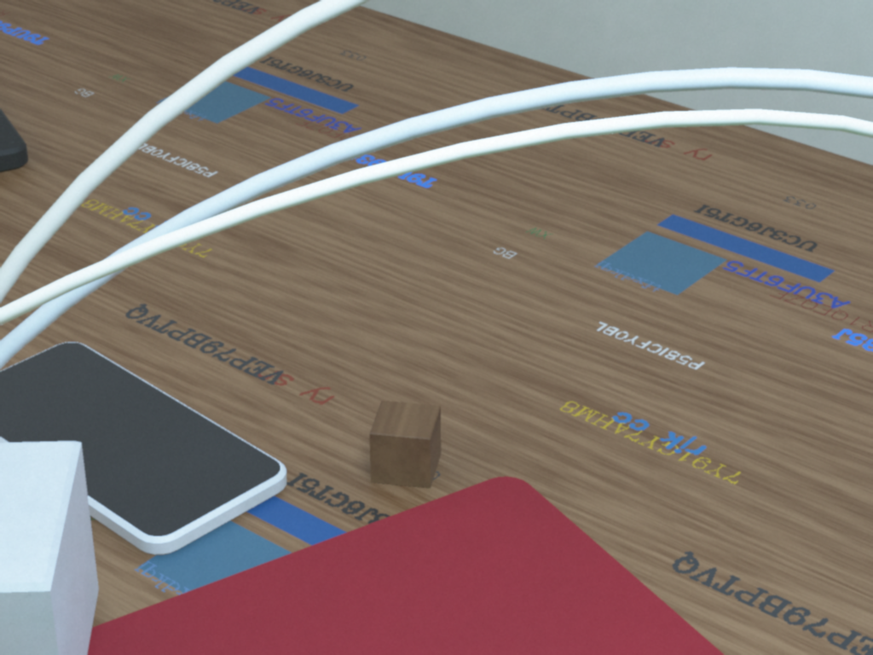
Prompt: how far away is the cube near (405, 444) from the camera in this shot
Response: About 761 millimetres

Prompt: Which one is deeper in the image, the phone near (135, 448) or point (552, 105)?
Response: The phone near (135, 448)

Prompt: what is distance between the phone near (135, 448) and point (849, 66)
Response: About 423 millimetres

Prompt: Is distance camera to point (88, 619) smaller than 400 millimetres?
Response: No

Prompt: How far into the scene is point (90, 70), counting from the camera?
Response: About 1113 millimetres

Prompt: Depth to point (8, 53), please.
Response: About 1134 millimetres

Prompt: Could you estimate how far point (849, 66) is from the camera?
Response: About 991 millimetres

